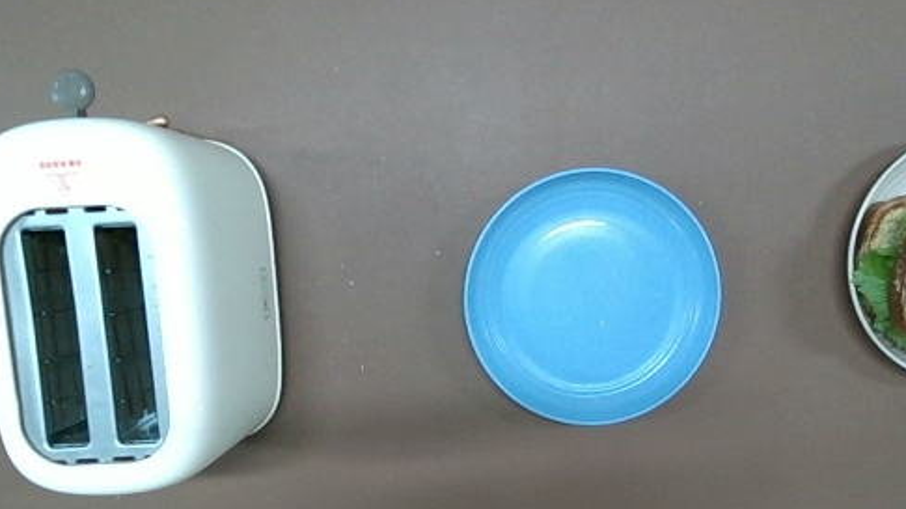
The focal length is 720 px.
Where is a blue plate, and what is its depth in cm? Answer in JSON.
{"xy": [591, 278], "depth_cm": 57.2}
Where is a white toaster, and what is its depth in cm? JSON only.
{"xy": [123, 247], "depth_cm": 43.1}
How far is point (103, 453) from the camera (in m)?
0.427
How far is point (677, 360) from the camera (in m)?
0.573
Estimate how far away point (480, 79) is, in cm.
55.7
